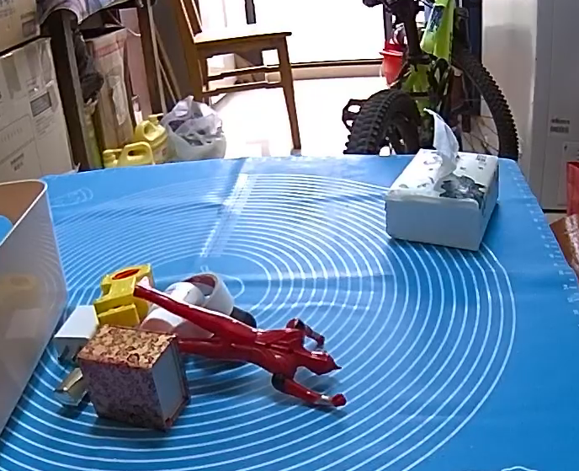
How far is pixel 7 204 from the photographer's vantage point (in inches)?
20.62

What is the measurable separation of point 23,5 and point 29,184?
95.4cm

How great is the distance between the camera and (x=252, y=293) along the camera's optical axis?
20.74 inches

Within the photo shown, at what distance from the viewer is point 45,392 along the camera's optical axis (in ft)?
1.426

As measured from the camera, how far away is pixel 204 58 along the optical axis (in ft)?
7.060

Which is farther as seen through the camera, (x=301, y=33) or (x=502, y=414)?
(x=301, y=33)

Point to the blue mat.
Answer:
(301,464)

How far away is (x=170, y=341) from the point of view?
38.5 centimetres

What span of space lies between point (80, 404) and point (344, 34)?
3.107 m

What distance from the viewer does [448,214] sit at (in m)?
0.556

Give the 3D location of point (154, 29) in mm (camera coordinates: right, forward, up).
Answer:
(-461, 2080, 733)

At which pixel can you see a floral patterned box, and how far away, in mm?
(132, 377), 372 mm

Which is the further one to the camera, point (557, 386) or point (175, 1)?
point (175, 1)

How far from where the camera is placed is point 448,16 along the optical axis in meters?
1.404

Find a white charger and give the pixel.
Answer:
[73,329]

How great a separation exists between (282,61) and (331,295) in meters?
1.743

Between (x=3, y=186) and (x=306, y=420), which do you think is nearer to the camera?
(x=306, y=420)

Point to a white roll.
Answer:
[200, 295]

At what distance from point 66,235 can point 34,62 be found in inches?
31.40

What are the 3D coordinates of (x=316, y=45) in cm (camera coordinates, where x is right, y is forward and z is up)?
(14.0, 329.2, 103.9)

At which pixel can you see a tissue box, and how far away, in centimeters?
(442,200), 55.4 centimeters

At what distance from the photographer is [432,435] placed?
0.361 m
